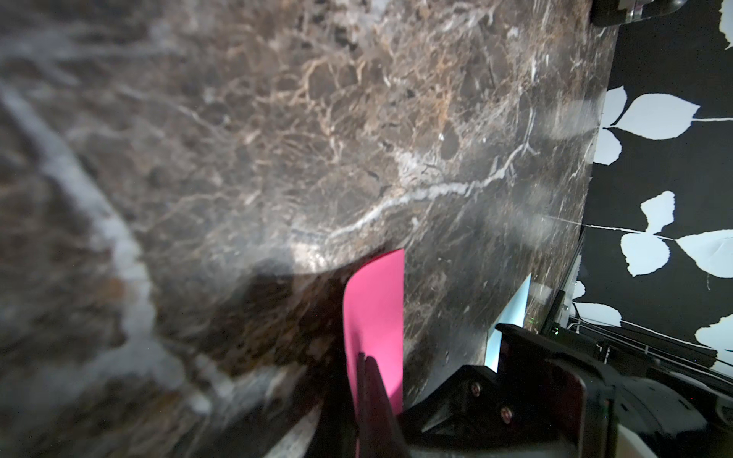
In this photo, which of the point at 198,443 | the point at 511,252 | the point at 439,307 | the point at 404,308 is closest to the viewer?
the point at 198,443

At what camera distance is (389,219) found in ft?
0.322

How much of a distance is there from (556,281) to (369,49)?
0.524 metres

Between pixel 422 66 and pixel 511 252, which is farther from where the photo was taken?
pixel 511 252

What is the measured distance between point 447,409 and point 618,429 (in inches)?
2.61

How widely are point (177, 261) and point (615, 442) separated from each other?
0.163m

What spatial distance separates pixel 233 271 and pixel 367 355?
0.199 ft

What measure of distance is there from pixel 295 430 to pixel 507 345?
4.93 inches

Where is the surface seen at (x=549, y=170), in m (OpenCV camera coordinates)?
(0.192, -0.050, 0.259)

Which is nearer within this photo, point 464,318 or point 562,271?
point 464,318

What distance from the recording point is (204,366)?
61mm

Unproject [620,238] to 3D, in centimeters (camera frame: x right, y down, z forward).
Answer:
(58.4, 3.4, 57.3)

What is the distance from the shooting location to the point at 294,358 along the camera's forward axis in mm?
80

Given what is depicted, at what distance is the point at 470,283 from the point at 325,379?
0.385 ft

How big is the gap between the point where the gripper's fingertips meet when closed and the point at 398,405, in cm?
4.6

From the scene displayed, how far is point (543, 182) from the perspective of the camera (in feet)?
0.831

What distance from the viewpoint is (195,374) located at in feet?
0.197

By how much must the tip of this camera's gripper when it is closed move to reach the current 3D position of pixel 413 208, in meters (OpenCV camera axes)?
(0.023, -0.056, 0.013)

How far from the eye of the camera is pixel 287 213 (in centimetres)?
6.8

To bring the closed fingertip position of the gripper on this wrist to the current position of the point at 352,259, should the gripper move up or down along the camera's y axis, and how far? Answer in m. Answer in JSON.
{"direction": "up", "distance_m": 0.039}

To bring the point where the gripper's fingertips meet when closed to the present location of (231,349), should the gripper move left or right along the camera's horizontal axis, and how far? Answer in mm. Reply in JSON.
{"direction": "left", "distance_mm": 33}

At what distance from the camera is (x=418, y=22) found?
0.290 feet

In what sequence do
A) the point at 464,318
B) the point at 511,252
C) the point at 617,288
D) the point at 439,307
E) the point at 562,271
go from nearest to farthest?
the point at 439,307, the point at 464,318, the point at 511,252, the point at 562,271, the point at 617,288

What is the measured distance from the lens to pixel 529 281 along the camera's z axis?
298 millimetres

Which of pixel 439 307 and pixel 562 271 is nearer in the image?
pixel 439 307

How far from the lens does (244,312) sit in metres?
0.065

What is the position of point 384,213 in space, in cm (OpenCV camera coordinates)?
(0.9, -0.3, 9.6)
